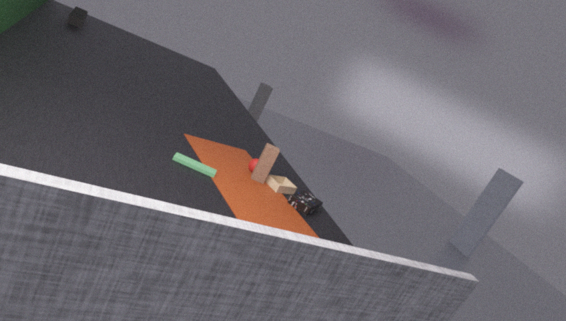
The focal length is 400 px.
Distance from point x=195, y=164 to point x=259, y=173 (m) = 0.186
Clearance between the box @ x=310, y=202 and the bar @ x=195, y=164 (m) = 0.201
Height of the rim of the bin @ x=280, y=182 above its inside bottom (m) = 0.021
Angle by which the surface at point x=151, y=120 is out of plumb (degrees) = 90
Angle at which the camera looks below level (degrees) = 16
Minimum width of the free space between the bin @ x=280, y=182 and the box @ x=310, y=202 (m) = 0.019
